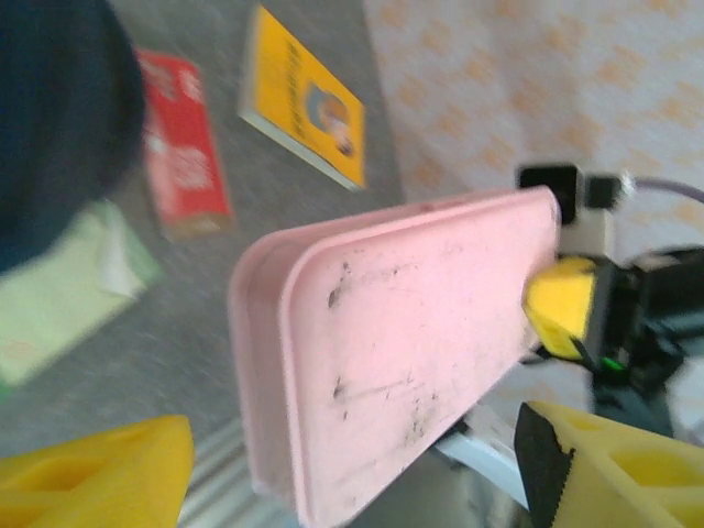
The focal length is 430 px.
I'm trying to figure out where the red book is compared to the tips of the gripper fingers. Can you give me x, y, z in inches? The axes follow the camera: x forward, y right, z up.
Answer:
11.5, -5.9, 5.6
